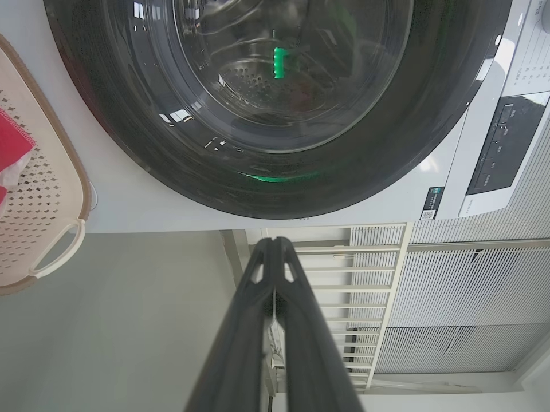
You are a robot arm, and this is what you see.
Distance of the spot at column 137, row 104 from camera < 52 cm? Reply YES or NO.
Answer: YES
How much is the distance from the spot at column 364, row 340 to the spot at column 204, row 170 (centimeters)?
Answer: ~230 cm
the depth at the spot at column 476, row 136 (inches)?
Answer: ~15 in
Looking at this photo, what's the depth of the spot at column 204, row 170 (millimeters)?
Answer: ~382 mm
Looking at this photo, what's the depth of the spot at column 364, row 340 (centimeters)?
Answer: ~222 cm
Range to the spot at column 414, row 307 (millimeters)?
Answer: ~1992 mm
